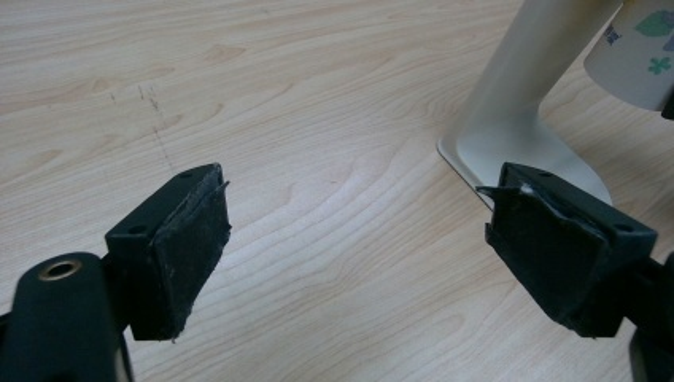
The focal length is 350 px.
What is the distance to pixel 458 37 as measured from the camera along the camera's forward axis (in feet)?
1.28

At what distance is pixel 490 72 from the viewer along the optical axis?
0.22m

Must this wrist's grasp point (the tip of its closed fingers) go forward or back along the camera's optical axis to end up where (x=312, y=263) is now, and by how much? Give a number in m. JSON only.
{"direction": "forward", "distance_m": 0.110}

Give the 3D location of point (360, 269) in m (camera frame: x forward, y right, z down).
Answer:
(0.220, 0.014, 0.050)

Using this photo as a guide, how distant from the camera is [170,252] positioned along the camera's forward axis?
0.07 m

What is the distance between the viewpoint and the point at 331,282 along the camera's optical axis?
212mm

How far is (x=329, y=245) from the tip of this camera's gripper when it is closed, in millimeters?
125

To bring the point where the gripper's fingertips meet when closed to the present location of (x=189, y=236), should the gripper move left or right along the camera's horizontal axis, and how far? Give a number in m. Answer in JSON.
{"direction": "left", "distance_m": 0.040}

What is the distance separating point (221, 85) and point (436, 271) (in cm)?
22.8

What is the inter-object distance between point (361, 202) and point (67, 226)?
187 mm

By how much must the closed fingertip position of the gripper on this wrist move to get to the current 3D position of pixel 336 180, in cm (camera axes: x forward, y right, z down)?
(14.8, -0.5, -0.3)

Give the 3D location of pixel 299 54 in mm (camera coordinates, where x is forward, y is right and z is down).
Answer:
(332, -36, -131)

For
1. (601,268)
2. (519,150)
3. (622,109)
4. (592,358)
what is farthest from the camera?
(622,109)

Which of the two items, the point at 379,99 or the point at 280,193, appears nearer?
the point at 280,193

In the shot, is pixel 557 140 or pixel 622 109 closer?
pixel 557 140

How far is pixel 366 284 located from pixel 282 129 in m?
0.14

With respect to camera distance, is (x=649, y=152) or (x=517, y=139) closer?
(x=517, y=139)

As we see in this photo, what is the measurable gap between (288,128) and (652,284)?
245 mm

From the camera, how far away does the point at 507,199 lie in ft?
0.31

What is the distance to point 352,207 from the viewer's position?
0.802 ft

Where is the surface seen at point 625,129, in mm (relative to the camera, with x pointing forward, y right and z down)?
(337, 284, -61)

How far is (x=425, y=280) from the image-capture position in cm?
22.1

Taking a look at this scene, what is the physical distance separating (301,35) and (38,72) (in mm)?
225

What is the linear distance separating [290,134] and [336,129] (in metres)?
0.04

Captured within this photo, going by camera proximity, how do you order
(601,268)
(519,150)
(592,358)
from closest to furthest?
(601,268)
(592,358)
(519,150)

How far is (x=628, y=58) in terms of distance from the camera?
0.18m

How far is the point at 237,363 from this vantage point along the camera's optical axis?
0.593 feet
